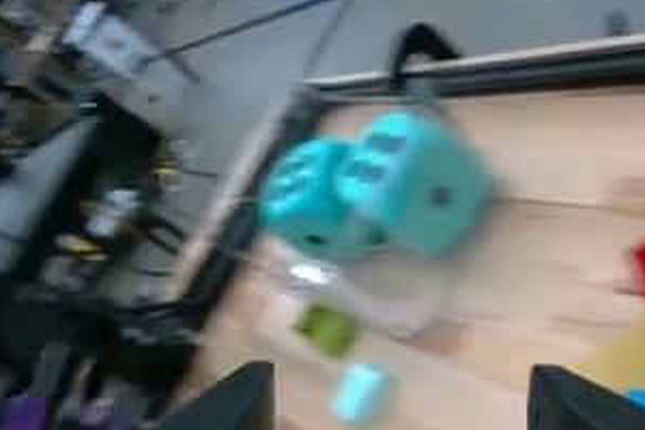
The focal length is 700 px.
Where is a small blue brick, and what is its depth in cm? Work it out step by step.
Position in the image: (360, 405)
Endpoints: (349, 424), (378, 366)
Span in pixels = sqrt((378 - 349)^2 + (424 - 366)^2) = 65 px
Actual span: about 4.6 cm
Distance from the camera = focal length * actual span / span in pixels = 700 * 4.6 / 65 = 49.5 cm
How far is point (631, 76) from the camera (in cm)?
47.4
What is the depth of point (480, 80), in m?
0.594
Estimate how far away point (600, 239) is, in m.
0.432
